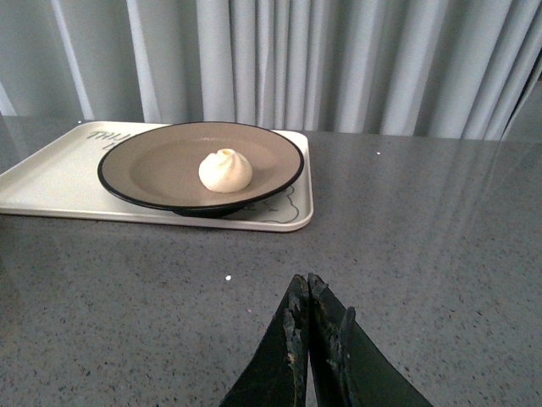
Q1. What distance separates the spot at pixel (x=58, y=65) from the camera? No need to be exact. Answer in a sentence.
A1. I'd say 614 millimetres.

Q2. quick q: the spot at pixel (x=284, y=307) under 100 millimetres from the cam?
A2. yes

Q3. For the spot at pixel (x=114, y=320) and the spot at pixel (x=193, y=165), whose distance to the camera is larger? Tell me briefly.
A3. Looks like the spot at pixel (x=193, y=165).

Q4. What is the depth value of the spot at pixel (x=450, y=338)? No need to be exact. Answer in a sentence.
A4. It's roughly 248 millimetres from the lens.

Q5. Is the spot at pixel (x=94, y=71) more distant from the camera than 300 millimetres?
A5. yes

